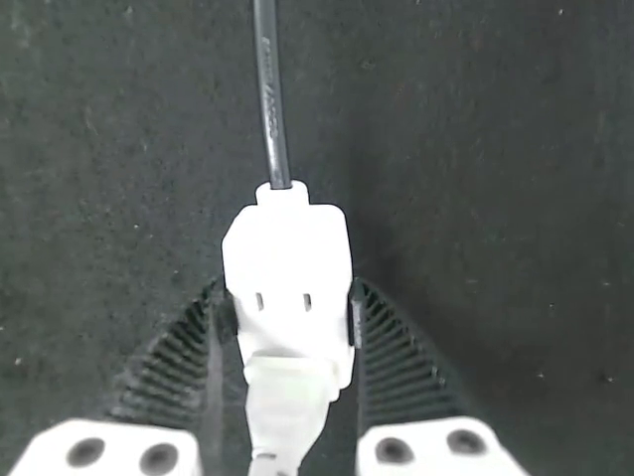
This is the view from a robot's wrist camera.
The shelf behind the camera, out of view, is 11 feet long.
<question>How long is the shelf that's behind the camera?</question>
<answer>11 feet</answer>
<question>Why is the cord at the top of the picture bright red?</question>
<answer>The cord at the top isn't red; it's black.</answer>
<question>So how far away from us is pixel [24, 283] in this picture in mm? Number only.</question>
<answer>135</answer>
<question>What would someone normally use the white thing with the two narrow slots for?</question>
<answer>Plugging in electrical devices</answer>
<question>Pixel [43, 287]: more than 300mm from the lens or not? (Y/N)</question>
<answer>N</answer>
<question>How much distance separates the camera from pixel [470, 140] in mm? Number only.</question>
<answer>141</answer>
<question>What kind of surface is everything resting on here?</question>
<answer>A dark, speckled flat surface</answer>
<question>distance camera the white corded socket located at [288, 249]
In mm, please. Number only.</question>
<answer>114</answer>
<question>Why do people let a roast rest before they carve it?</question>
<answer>Resting helps the meat hold on to its juices when it's cut.</answer>
